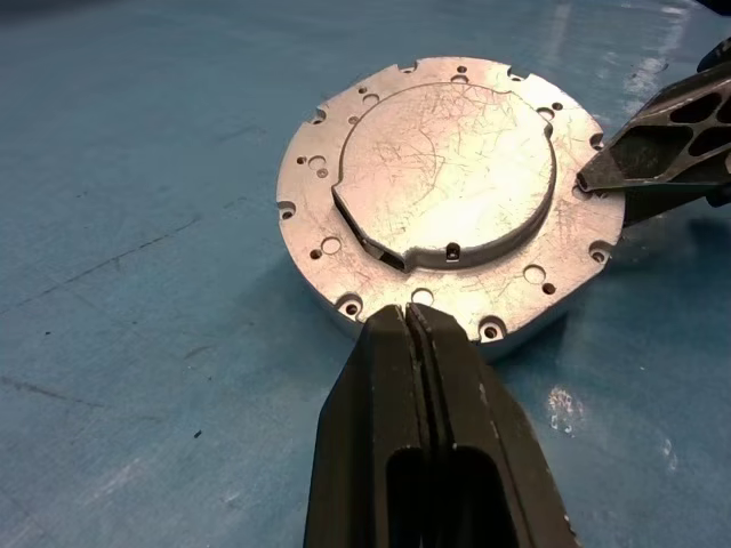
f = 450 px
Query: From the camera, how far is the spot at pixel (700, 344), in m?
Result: Estimated at 0.126 meters.
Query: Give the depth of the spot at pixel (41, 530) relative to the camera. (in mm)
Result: I'd say 90 millimeters.
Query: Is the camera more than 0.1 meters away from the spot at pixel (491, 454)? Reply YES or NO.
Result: NO.
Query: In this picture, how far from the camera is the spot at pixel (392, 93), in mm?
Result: Somewhere near 138 millimeters.
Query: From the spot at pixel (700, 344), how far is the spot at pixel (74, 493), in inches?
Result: Estimated: 6.4 inches.
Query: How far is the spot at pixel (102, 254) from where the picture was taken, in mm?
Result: Roughly 149 millimeters.
